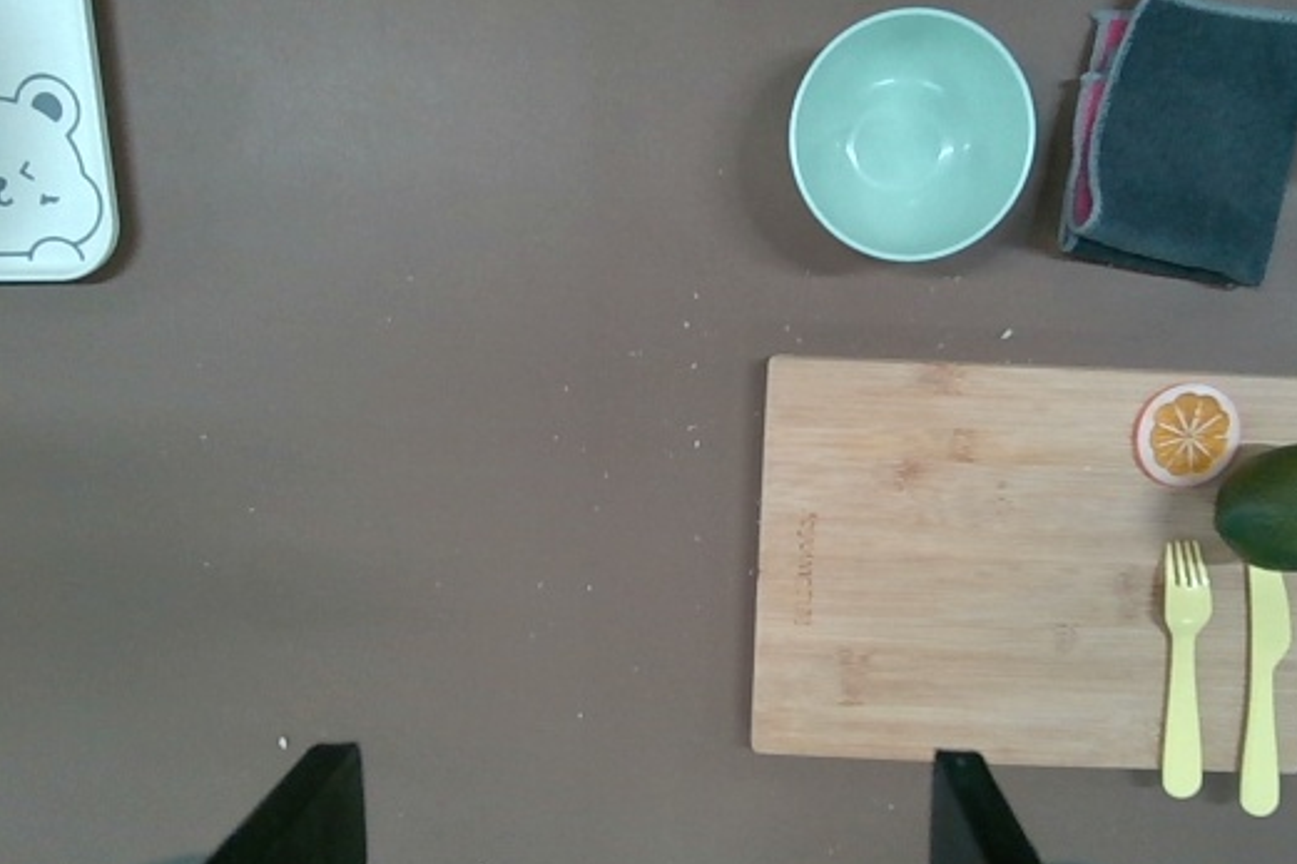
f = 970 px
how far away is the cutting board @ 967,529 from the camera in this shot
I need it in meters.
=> 0.541 meters.
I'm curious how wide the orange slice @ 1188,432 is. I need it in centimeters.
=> 5.6 centimeters.
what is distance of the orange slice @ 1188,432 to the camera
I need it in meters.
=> 0.523 meters.
